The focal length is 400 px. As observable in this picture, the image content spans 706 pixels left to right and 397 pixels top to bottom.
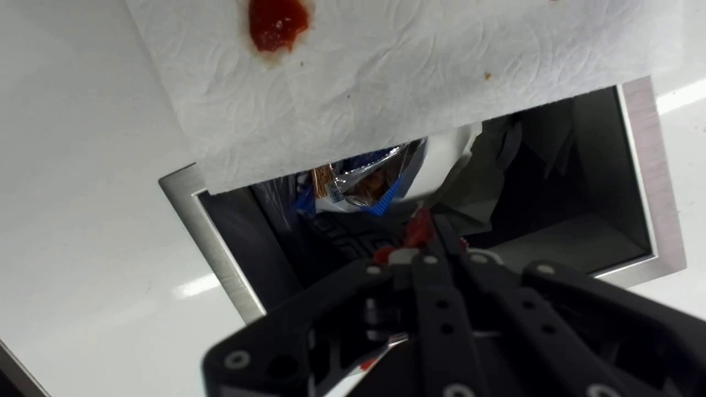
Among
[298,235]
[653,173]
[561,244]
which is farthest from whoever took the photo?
[298,235]

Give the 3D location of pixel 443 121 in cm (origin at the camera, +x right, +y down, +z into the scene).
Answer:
(5.1, -4.5, 23.3)

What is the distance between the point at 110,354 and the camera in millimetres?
316

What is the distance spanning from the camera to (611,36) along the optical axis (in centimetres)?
21.4

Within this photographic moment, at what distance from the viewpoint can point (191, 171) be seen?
0.25 metres

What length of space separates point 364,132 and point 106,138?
6.32 inches

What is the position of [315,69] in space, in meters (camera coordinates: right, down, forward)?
(-0.022, -0.073, 0.226)

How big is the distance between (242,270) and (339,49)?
0.15 m

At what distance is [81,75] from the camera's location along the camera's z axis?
0.24m

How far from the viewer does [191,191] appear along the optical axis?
25.2 centimetres

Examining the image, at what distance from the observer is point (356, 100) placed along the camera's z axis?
0.23 metres

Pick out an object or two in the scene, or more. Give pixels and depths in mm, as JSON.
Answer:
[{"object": "sachet", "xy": [418, 227], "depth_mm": 155}]

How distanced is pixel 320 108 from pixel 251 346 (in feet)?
0.55

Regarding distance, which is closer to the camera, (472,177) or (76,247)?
(76,247)

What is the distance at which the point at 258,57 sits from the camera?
225 millimetres

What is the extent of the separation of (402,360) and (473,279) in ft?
0.13

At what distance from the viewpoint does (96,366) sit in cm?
32.1

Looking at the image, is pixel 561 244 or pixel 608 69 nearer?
pixel 608 69
